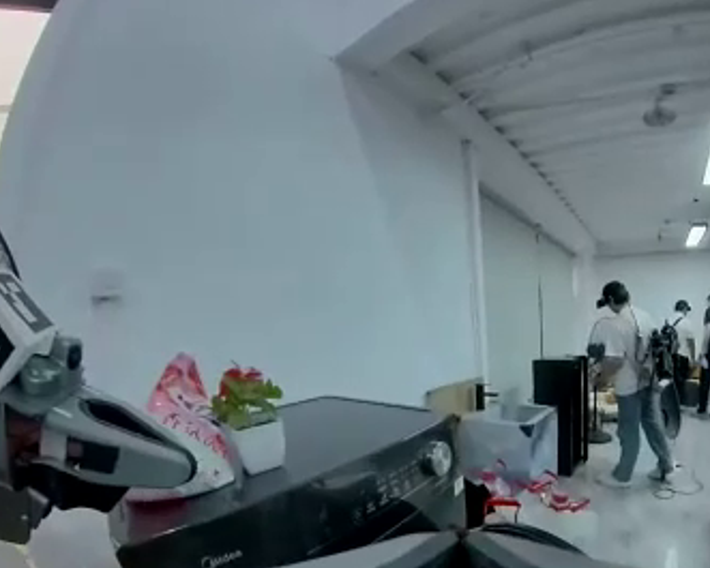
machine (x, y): (x=299, y=483)
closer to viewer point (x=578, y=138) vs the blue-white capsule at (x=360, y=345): Blue-white capsule not found.
